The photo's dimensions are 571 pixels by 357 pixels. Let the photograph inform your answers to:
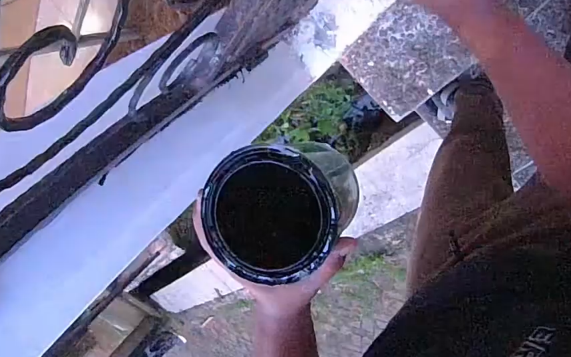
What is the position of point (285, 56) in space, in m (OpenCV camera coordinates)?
(0.000, -0.304, 0.997)

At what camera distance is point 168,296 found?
4446mm

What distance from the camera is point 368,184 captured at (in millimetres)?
2096

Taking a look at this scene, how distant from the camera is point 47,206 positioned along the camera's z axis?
1.568 feet

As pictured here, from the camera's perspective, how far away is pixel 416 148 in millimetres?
1874

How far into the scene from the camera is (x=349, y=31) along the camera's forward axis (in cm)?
93.7

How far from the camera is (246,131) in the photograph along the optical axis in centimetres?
92.0

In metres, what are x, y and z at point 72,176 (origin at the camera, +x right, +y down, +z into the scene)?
(-0.281, 0.003, 0.495)

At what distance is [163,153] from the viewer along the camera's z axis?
0.739m

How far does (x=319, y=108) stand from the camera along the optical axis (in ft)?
7.343

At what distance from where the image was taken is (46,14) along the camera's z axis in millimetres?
1366

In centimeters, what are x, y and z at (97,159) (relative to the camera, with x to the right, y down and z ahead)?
(-26.2, -2.2, 53.5)

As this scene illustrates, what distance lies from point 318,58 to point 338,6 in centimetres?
15.4
